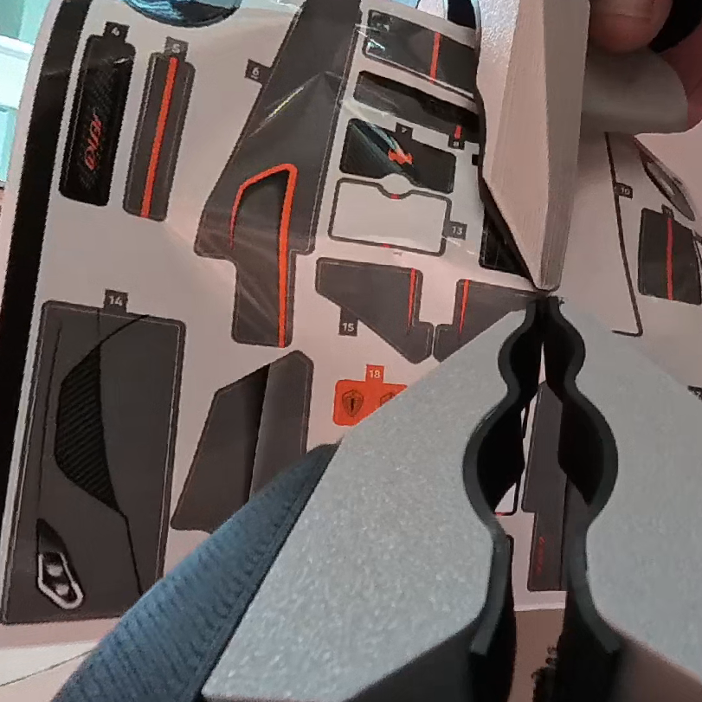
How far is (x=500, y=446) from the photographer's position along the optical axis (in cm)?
10.1

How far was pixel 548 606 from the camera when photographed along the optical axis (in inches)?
5.10

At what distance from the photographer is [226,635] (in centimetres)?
7.4

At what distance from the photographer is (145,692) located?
0.232 ft

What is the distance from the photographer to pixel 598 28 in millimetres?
156

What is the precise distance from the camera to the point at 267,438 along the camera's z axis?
0.132 metres

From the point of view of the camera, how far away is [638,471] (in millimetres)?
82
